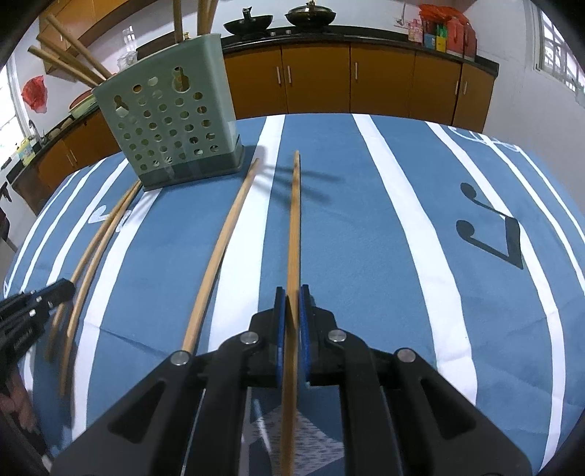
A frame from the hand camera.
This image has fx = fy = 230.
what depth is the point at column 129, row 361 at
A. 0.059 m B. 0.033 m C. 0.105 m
C.

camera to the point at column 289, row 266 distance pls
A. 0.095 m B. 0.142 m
B.

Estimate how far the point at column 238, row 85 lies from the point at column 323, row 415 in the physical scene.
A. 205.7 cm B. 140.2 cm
B.

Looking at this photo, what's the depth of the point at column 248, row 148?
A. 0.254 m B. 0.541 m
A.

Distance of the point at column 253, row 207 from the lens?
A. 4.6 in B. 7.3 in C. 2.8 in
B.

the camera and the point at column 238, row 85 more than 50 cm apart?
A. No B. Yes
B.

